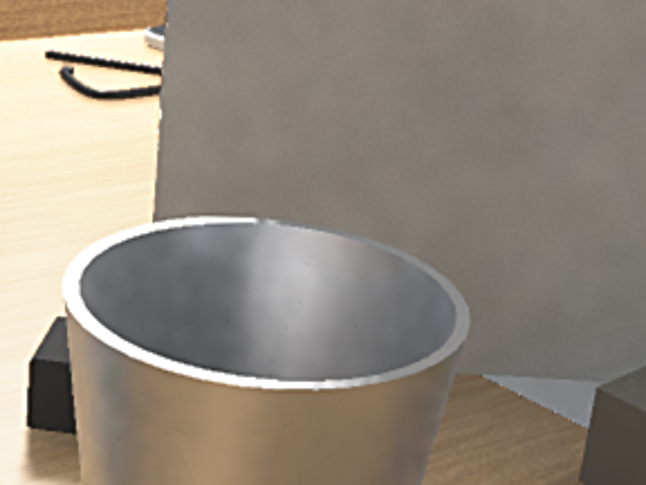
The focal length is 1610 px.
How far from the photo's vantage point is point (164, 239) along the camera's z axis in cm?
38.4

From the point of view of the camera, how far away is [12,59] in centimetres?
84.2

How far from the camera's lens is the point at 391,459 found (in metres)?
0.335

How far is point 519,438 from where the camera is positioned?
1.703ft

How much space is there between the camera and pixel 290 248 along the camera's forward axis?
0.394 meters

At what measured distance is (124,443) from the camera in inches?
13.09
